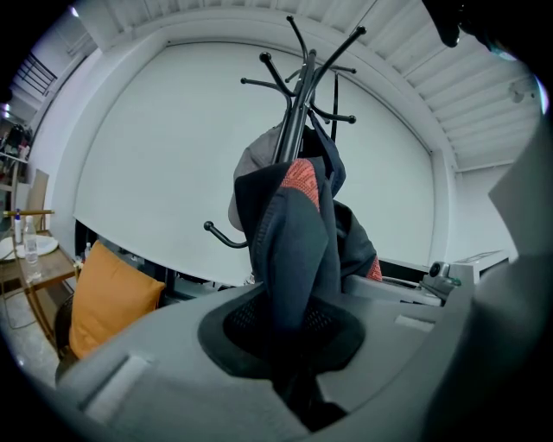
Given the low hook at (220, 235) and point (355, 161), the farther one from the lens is point (355, 161).
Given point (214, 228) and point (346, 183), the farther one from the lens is point (346, 183).
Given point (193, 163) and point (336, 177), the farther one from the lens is point (193, 163).
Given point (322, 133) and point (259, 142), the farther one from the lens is point (259, 142).
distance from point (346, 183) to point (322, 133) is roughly 561 millimetres
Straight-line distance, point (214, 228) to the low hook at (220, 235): 22 millimetres.
